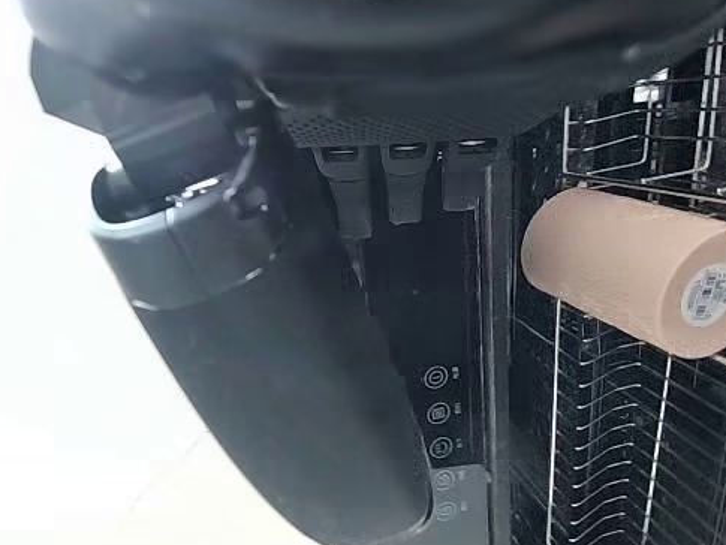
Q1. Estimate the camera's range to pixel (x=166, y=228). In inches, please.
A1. 2.2 in

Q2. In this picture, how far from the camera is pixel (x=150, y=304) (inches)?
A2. 2.5 in

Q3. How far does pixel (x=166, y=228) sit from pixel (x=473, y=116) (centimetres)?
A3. 4.7 cm

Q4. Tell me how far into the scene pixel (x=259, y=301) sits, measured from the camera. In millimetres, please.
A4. 65 mm

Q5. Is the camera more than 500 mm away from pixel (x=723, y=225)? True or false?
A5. False

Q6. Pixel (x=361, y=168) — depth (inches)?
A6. 4.6 in

